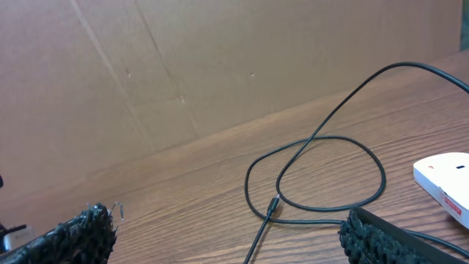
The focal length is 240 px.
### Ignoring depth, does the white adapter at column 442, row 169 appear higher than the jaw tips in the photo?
Yes.

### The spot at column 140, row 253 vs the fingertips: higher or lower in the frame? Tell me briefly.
In the frame, the spot at column 140, row 253 appears lower than the fingertips.

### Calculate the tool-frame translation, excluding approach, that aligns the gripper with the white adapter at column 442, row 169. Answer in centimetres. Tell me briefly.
Go 23.7 centimeters to the right and 8.0 centimeters down.

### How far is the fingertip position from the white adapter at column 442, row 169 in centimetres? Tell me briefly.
Looks like 29.4 centimeters.

